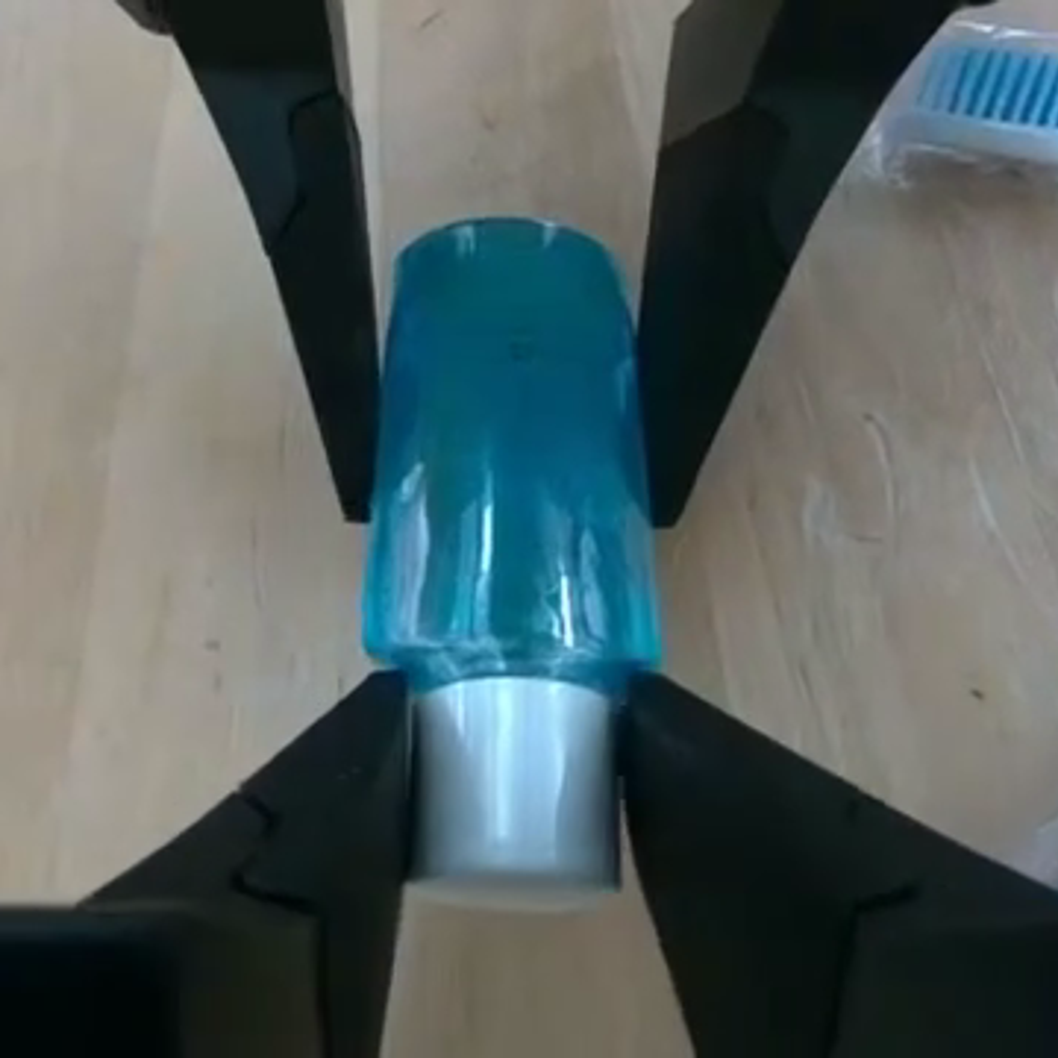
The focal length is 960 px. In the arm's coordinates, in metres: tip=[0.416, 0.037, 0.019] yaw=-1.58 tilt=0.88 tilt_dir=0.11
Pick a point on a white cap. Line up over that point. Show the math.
White cap: at (515, 780)
Where the gripper would land: (510, 704)
Error right in the picture: about 0.001 m
Error up in the picture: about -0.013 m
Picture right, in the arm's axes = (cos(yaw), sin(yaw)) = (cos(-1.58), sin(-1.58)) = (-0.009, -1.000)
Picture up, in the arm's axes = (-sin(yaw), cos(yaw)) = (1.000, -0.009)
Move = error right * picture right + error up * picture up = 0.001 * (-0.009, -1.000) + (-0.013) * (1.000, -0.009) = (-0.013, -0.001) m
Goal = tip + move = (0.416, 0.037) + (-0.013, -0.001) = (0.403, 0.036) m
Distance to move = sqrt((-0.013)^2 + (-0.001)^2) = 0.013 m
Lined up already (within 0.02 m)? 0.013 < 0.02, so yes
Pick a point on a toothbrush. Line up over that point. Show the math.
Toothbrush: at (1006, 104)
Where the gripper would land: (510, 704)
Error right in the picture: about 0.084 m
Error up in the picture: about 0.097 m
Picture right, in the arm's axes = (cos(yaw), sin(yaw)) = (cos(-1.58), sin(-1.58)) = (-0.009, -1.000)
Picture up, in the arm's axes = (-sin(yaw), cos(yaw)) = (1.000, -0.009)
Move = error right * picture right + error up * picture up = 0.084 * (-0.009, -1.000) + 0.097 * (1.000, -0.009) = (0.096, -0.085) m
Goal = tip + move = (0.416, 0.037) + (0.096, -0.085) = (0.512, -0.048) m
Distance to move = sqrt(0.096^2 + (-0.085)^2) = 0.128 m
Lined up already (within 0.02 m)? 0.128 >= 0.02, so no
